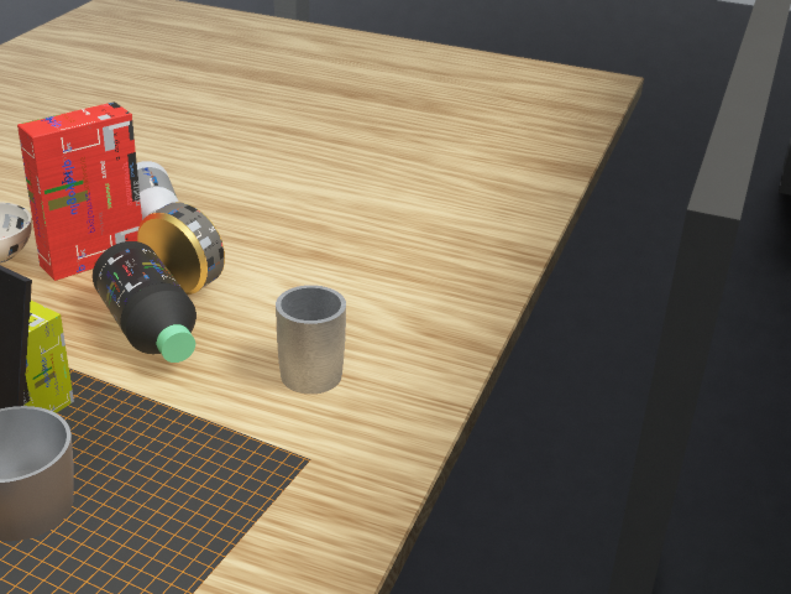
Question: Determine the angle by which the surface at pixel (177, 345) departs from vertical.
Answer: 0°

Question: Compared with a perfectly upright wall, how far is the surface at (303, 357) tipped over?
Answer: 2°

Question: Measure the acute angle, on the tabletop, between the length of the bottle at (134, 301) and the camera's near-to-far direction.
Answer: 31°

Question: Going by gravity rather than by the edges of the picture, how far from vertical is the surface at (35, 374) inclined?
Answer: 0°

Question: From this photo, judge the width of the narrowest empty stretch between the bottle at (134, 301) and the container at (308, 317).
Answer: 6.9 cm

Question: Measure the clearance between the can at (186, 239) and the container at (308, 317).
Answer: 11.8 cm

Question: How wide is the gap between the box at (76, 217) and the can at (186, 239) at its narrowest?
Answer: 3.5 cm

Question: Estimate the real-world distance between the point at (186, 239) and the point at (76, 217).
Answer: 12.3 cm

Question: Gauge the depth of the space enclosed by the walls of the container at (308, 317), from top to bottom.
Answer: 7.2 cm

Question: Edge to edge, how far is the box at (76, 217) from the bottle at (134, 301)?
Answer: 6.7 cm

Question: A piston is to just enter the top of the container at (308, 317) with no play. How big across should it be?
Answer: 5.0 cm

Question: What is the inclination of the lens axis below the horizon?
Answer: 33°

